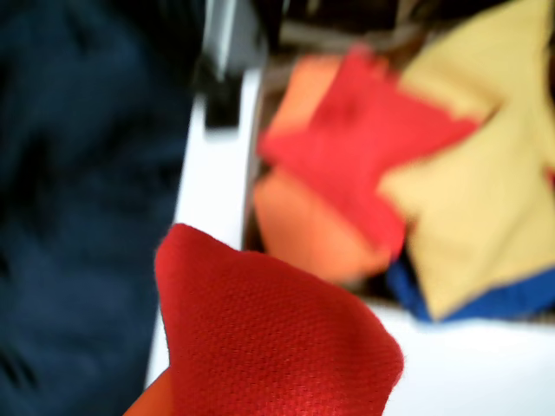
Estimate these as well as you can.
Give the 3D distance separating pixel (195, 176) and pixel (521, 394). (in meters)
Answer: 0.321
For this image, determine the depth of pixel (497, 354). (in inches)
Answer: 8.9
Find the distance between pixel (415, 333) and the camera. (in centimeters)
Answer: 24.4
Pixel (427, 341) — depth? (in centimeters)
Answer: 24.1
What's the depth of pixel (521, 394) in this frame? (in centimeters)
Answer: 21.6
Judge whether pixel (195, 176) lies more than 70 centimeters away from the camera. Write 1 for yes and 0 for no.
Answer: 0
